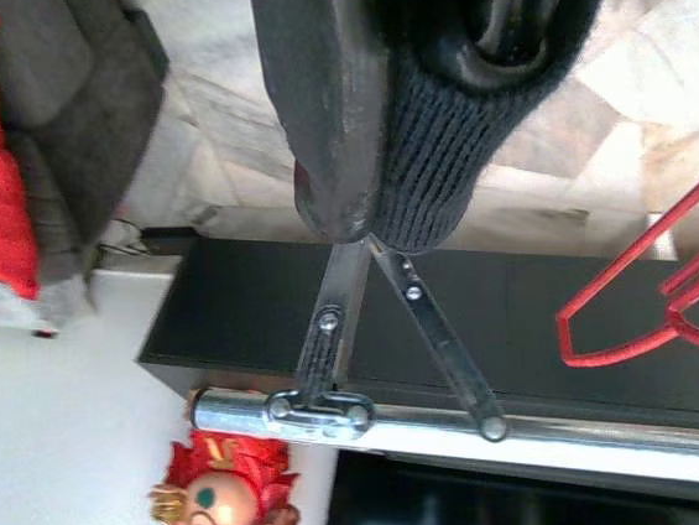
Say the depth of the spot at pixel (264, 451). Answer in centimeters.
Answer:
102.0cm
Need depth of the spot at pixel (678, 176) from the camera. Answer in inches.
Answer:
40.4in
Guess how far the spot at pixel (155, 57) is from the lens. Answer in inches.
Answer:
37.9in
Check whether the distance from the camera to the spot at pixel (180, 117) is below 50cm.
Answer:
no
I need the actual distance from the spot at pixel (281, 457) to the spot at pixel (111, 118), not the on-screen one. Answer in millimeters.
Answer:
736mm
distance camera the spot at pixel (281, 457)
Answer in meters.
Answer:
1.044m
